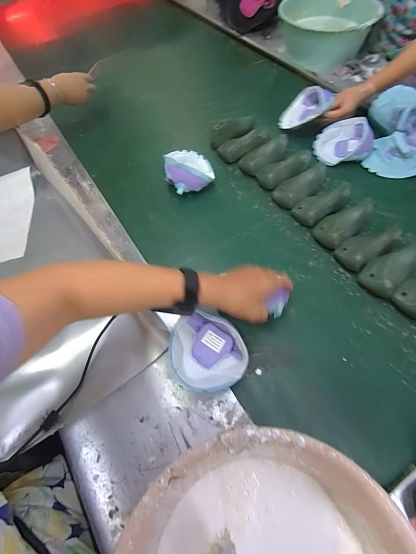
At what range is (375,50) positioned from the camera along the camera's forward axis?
3.302ft

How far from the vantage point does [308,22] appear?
1.015 m

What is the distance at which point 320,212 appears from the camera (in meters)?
0.654

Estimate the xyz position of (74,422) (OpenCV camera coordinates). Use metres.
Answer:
(-0.202, 0.221, 0.444)

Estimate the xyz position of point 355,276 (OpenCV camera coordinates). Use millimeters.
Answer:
(304, 0, 606)

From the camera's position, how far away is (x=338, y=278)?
604 millimetres

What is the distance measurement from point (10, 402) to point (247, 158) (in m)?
0.725

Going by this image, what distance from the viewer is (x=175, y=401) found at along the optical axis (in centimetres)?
46.9

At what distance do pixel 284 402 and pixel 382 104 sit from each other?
31.60 inches

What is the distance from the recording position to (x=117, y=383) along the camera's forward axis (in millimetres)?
477

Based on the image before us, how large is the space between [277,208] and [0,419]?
678mm

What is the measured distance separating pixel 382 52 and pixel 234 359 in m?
1.151

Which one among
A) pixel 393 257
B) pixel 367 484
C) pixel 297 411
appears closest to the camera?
pixel 367 484

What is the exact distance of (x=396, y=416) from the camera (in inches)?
18.30

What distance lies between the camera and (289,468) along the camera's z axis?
383mm

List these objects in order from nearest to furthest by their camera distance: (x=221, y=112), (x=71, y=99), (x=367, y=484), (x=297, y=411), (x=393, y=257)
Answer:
(x=367, y=484), (x=297, y=411), (x=393, y=257), (x=71, y=99), (x=221, y=112)

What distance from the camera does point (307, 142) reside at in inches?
31.33

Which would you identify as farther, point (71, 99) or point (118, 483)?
point (71, 99)

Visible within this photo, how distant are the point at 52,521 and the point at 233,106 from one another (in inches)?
41.77

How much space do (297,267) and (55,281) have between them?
1.523 feet

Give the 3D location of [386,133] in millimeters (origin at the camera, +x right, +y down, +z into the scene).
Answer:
(478, -385, 787)

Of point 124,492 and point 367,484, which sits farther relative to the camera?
point 124,492

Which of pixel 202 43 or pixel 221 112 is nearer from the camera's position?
pixel 221 112
